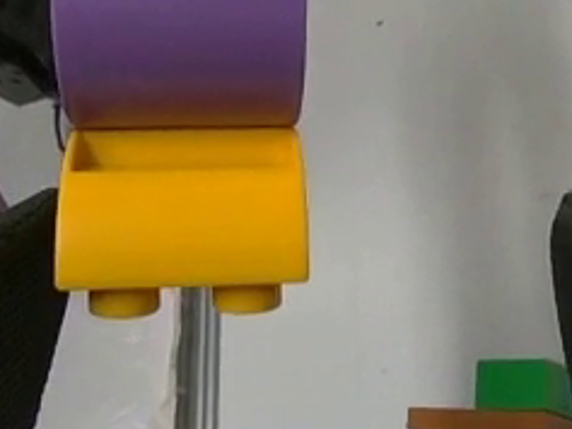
> If the green lego located at column 508, row 384 were pushed a little toward the right edge of the frame, would it get farther from the centre?
yes
> If the wrist camera rolled 180 degrees about its lens axis, on which side of the yellow patterned lego located at column 165, row 208 would the green lego located at column 508, row 384 appear, right or left?
left
> Reading the image line by line, starting at the top like a page of text, which of the green lego located at column 508, row 384 or the yellow patterned lego located at column 165, row 208 comes later?
the green lego
